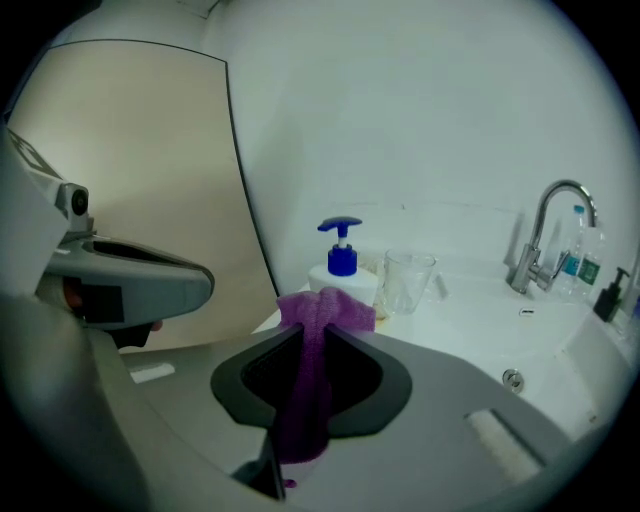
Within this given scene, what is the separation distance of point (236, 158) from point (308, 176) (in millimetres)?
337

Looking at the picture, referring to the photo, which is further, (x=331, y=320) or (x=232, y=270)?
(x=232, y=270)

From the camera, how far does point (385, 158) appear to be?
0.313 m

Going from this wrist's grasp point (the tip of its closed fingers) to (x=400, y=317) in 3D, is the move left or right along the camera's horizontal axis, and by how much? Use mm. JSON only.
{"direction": "right", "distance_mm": 148}

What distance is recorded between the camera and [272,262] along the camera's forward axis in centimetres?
59.9

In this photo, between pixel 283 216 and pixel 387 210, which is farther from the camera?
pixel 283 216

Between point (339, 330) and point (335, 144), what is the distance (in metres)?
0.428

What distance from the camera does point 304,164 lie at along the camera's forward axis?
0.408 metres

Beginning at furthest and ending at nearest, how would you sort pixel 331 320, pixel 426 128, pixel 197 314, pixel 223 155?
pixel 223 155 → pixel 197 314 → pixel 426 128 → pixel 331 320

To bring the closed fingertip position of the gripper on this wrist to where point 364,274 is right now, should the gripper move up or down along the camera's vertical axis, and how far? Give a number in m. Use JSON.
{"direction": "up", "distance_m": 0.031}

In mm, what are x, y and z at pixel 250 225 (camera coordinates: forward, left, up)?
(548, 269, 108)

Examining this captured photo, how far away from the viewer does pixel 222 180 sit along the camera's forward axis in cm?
45.9

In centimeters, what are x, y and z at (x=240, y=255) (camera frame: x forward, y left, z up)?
(51.3, 29.1, -0.8)

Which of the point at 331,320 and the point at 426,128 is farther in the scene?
the point at 426,128

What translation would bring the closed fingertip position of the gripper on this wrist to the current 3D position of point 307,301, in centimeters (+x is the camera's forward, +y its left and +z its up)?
(0.5, 0.3, 1.6)

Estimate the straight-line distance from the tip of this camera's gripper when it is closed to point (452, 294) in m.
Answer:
0.324

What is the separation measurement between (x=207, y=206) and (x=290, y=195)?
28.4cm

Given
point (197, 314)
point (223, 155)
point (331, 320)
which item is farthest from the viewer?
point (223, 155)

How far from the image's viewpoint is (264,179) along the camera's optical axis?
1.604 ft

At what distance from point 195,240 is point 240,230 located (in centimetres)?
16.2

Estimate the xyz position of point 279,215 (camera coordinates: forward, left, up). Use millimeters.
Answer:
(508, 142, 132)

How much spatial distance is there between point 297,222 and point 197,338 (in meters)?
0.510

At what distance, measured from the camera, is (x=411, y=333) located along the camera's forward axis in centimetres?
20.5

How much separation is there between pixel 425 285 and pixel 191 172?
0.695 metres

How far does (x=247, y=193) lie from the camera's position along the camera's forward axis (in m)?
0.545

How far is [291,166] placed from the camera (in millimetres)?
428

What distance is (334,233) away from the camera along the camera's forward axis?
0.436 meters
